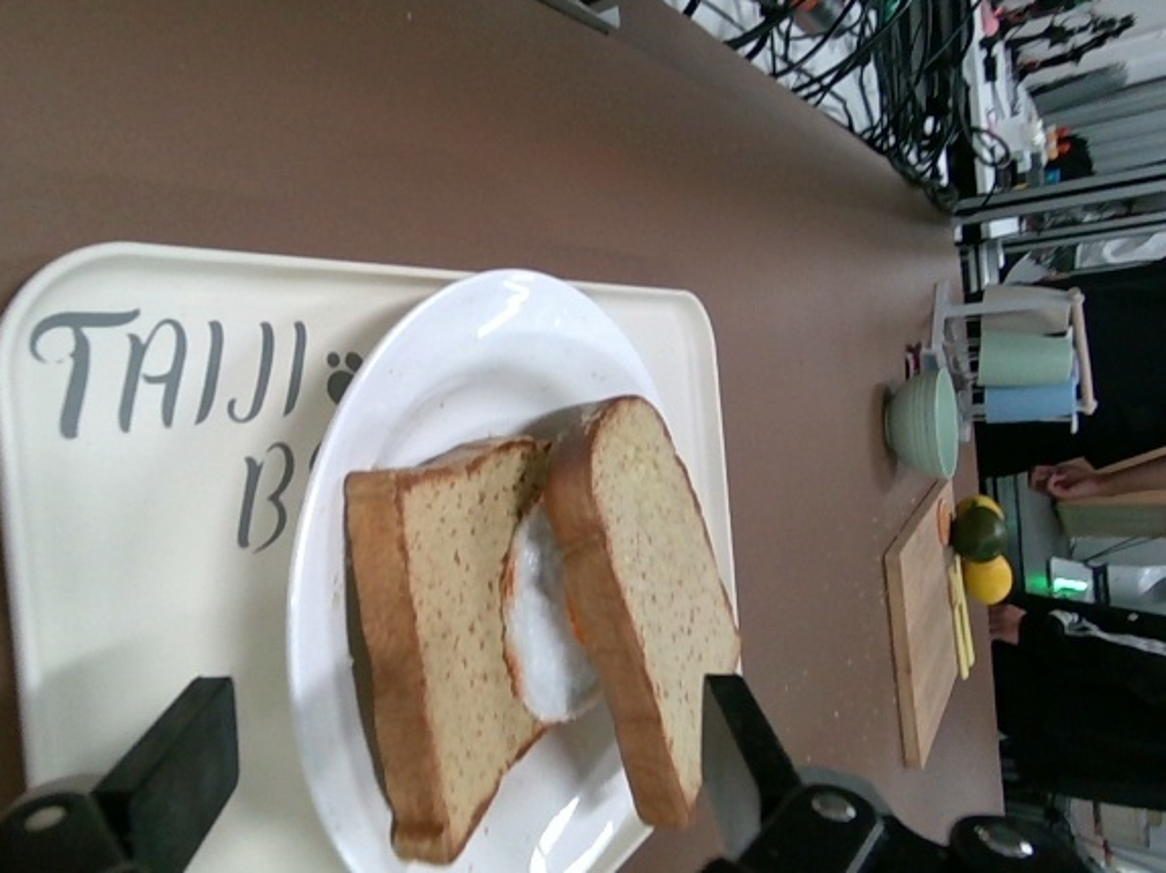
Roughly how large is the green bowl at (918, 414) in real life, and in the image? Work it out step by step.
Actual span ≈ 10.4 cm
Edges: (922, 373), (922, 471)
Span in the image = 471 - 373 = 98 px
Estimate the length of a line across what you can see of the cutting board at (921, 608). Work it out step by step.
Actual span ≈ 27.7 cm
Edges: (917, 506), (927, 758)
Span in the image = √((927 - 917)² + (758 - 506)²) = 252 px
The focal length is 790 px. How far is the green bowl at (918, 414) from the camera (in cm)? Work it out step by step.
Distance = focal length × actual span / span in the image = 790 × 10.4 / 98 = 83.8 cm
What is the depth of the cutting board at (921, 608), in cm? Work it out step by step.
Distance = focal length × actual span / span in the image = 790 × 27.7 / 252 = 86.8 cm
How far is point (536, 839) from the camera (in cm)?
32.8
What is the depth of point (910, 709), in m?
0.824
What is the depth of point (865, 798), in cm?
10.6
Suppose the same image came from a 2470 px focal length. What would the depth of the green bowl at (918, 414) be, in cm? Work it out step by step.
Distance = focal length × actual span / span in the image = 2470 × 10.4 / 98 = 262.1 cm
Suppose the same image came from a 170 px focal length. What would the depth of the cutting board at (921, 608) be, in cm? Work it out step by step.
Distance = focal length × actual span / span in the image = 170 × 27.7 / 252 = 18.7 cm
